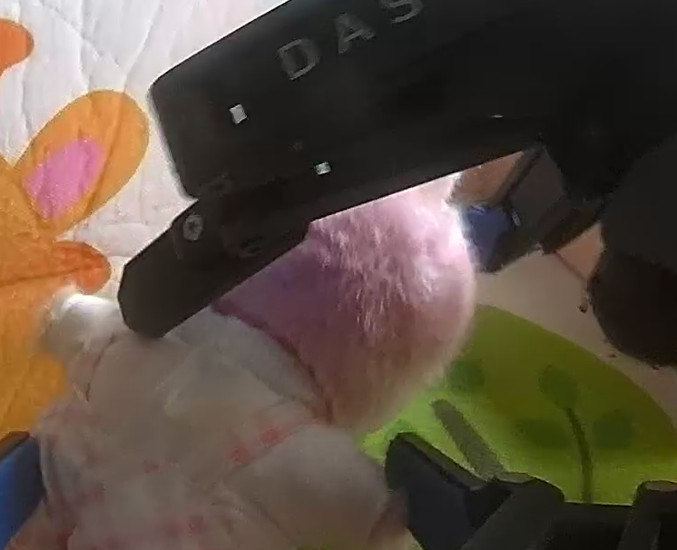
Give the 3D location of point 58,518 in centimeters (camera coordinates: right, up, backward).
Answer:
(-6.2, -5.6, -13.8)

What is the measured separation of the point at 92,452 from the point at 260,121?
8.7 centimetres

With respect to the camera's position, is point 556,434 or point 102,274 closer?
point 556,434

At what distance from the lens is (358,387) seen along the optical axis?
0.489 ft

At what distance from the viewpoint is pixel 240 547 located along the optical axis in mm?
134

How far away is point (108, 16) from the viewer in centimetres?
26.3

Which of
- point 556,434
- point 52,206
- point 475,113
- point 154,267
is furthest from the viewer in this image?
point 52,206

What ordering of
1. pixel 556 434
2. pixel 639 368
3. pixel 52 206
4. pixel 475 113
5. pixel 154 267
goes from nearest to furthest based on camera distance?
pixel 475 113 < pixel 154 267 < pixel 556 434 < pixel 639 368 < pixel 52 206

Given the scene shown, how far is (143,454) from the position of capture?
13.6 centimetres

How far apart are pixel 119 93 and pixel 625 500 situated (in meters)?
0.24

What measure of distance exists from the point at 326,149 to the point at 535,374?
158 mm

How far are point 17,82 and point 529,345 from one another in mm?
227

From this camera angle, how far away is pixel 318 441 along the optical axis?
138mm

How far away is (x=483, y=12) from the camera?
87mm

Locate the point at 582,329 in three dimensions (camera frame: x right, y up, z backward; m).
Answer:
(0.095, -0.021, -0.250)

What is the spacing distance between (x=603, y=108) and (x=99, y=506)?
12.4 cm

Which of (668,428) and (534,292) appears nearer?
(668,428)

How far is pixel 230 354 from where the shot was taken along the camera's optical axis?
14.3 centimetres

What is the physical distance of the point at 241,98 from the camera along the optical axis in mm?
91

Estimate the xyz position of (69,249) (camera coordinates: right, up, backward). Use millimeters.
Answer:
(-114, 11, -275)

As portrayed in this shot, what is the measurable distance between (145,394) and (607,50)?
111 millimetres

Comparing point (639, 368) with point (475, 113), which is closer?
point (475, 113)

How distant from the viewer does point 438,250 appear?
0.505 feet
